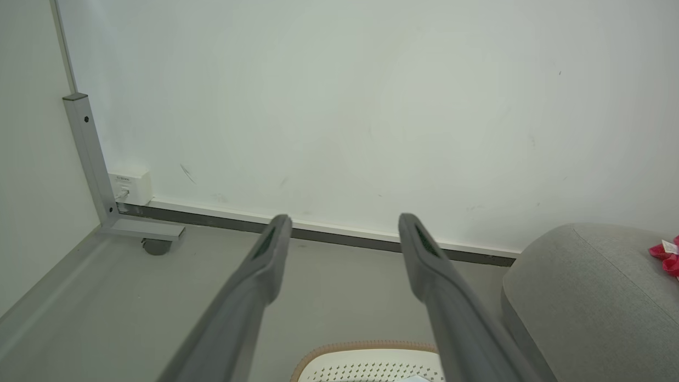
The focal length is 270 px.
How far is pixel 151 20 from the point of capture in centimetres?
56.2

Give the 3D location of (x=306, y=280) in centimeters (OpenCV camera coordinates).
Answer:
(-8.9, 24.5, 71.7)

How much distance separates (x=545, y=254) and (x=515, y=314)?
0.164 meters

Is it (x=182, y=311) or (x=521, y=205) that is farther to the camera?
(x=521, y=205)

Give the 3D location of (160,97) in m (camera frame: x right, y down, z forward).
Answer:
(-0.432, -0.228, 0.641)

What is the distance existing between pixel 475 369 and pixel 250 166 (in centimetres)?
74.0

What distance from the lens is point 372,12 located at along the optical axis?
564 mm

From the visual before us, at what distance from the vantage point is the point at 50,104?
46.3 cm

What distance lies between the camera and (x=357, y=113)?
2.188 ft

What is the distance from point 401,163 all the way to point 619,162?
63.4 cm

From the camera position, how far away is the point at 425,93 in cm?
64.5

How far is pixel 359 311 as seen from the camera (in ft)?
2.175

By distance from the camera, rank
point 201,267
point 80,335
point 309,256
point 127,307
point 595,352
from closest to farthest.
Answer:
1. point 595,352
2. point 80,335
3. point 127,307
4. point 201,267
5. point 309,256

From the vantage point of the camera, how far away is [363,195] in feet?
2.571

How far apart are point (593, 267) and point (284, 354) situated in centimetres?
62.5

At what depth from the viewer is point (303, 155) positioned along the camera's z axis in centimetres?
71.9

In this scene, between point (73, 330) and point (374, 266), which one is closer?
point (73, 330)

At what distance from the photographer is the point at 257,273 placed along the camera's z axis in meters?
0.079

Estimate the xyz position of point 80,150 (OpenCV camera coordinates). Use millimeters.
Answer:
(-545, -86, 542)

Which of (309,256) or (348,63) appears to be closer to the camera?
(348,63)

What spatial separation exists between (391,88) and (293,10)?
26.9cm

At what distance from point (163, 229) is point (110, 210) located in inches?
5.20

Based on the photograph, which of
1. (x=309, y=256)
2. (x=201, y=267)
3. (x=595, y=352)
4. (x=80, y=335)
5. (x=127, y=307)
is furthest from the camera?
(x=309, y=256)
